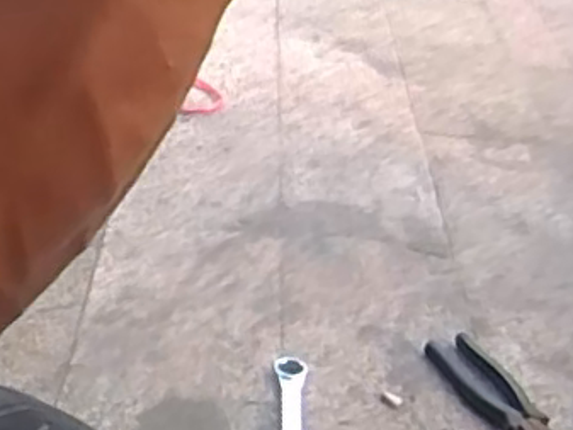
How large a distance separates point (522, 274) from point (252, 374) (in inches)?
14.50

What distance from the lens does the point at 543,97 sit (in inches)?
58.97

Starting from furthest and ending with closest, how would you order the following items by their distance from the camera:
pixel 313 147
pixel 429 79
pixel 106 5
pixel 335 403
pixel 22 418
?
pixel 429 79 → pixel 313 147 → pixel 335 403 → pixel 22 418 → pixel 106 5

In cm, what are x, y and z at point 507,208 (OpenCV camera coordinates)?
(26.7, -0.7, 119.8)

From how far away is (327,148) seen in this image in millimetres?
1293

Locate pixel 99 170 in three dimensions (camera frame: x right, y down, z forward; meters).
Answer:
(-0.048, -0.011, 0.247)

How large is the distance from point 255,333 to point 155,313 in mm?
104

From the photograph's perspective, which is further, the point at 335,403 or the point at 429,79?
the point at 429,79

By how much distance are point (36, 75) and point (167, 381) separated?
2.193 feet

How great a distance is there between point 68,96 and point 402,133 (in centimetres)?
112.1

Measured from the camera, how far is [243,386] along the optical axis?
87.6cm

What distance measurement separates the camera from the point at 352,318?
3.218ft

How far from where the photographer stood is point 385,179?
1220 mm

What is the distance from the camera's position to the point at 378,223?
1.137 metres

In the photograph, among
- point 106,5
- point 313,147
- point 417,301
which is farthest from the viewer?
point 313,147

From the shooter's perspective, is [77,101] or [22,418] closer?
[77,101]

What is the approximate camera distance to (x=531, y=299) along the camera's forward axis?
3.473ft

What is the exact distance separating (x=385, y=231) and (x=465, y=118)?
32.4 centimetres

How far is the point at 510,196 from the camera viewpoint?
1.224m

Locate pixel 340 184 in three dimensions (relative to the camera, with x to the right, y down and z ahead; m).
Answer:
(0.067, -0.038, 1.210)

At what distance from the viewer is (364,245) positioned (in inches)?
43.17

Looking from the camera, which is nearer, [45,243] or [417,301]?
[45,243]

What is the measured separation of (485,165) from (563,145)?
0.499ft
